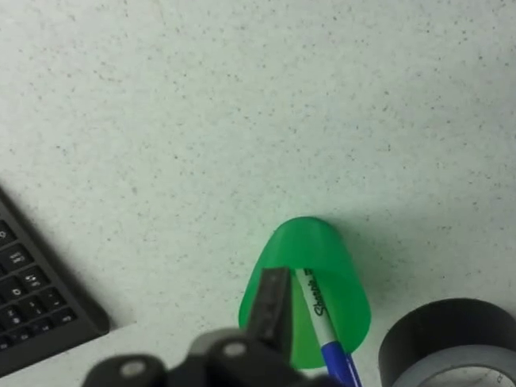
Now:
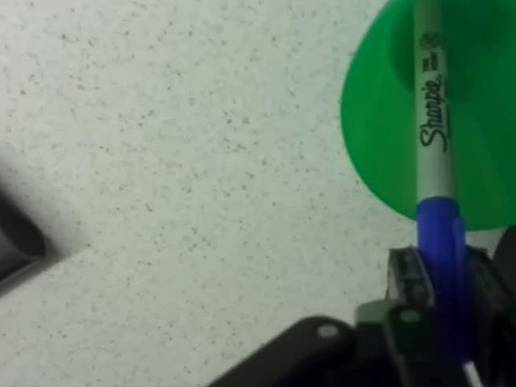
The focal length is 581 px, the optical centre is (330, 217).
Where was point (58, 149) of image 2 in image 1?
[125, 270]
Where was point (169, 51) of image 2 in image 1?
[200, 226]
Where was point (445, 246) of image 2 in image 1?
[342, 375]
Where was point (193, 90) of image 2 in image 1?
[212, 246]
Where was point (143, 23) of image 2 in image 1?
[187, 211]
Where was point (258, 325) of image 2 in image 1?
hidden
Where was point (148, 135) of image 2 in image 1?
[182, 266]
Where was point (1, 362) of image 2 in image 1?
[65, 384]
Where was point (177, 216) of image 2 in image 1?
[194, 309]
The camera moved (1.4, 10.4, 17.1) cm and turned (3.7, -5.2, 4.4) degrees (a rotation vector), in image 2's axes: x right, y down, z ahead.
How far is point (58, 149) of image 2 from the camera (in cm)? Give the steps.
In image 1: (125, 270)
Lens distortion: small
With the camera's turn undone = (125, 270) rotated by (-3.7, 5.2, -4.4) degrees = (187, 319)
Parallax in y = 319 - 149 = 170 px
Pixels from centre = 319 - 217 = 102 px
Depth = (focal length * move down - pixels from centre * move ahead) / parallax = (581 * 10.4 - 102 * 17.1) / 170 = (6042.4 - 1744.2) / 170 = 4298.2 / 170 = 25.3 cm
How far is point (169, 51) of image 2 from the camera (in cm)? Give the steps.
In image 1: (200, 226)
Lens distortion: small
With the camera's turn undone = (200, 226) rotated by (-3.7, 5.2, -4.4) degrees = (257, 271)
Parallax in y = 271 - 51 = 220 px
Pixels from centre = 271 - 217 = 54 px
Depth = (focal length * move down - pixels from centre * move ahead) / parallax = (581 * 10.4 - 54 * 17.1) / 220 = (6042.4 - 923.4) / 220 = 5119 / 220 = 23.3 cm
